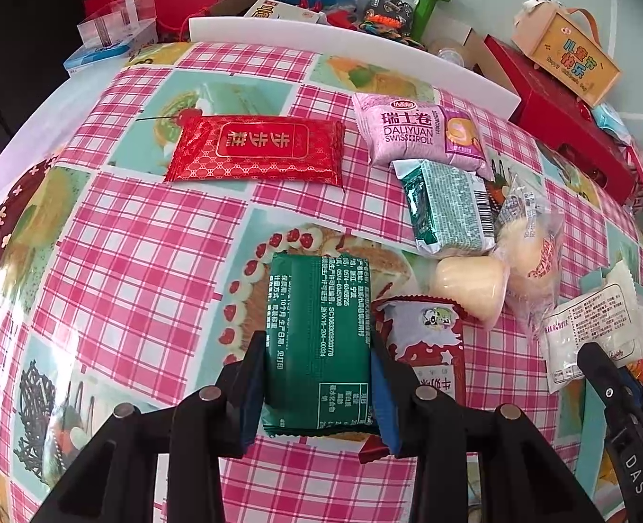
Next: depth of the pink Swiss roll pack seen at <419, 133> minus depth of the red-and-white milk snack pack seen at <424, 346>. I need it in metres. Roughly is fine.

0.04 m

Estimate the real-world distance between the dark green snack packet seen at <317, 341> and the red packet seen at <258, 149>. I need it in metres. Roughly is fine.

0.13 m

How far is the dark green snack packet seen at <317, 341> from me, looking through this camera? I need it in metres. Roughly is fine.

0.10 m

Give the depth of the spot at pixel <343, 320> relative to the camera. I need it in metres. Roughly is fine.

0.11 m

